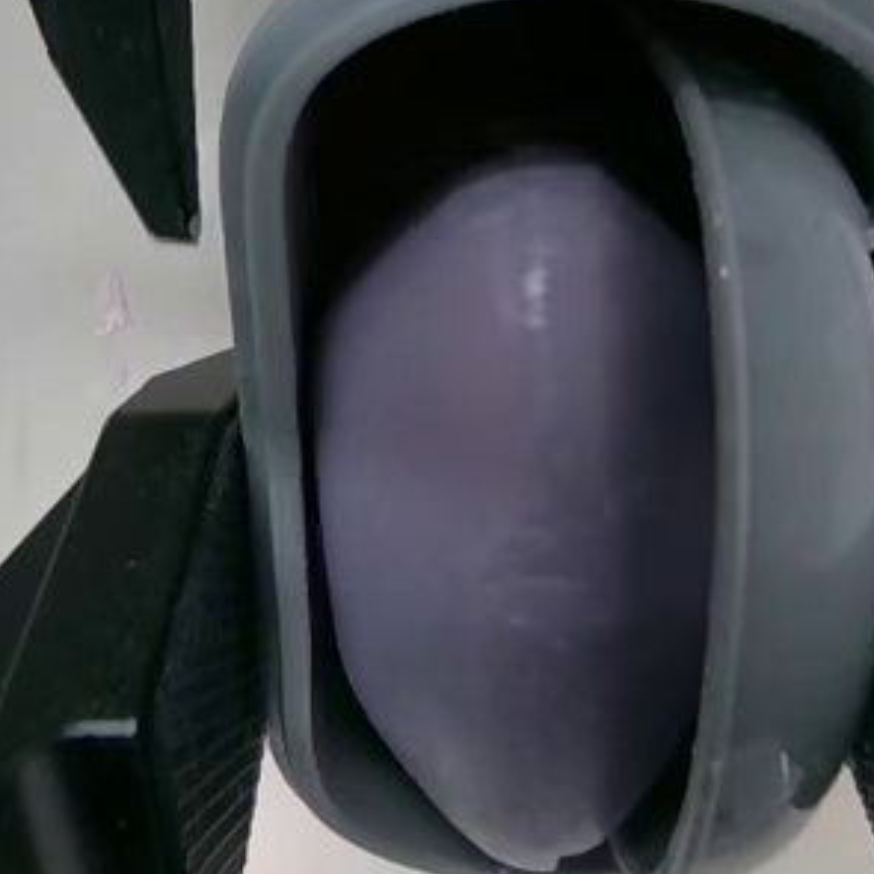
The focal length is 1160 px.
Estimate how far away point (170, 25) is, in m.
0.072
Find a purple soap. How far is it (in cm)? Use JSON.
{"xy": [516, 359], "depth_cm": 5.9}
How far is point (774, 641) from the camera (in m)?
0.059
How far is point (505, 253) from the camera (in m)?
0.060
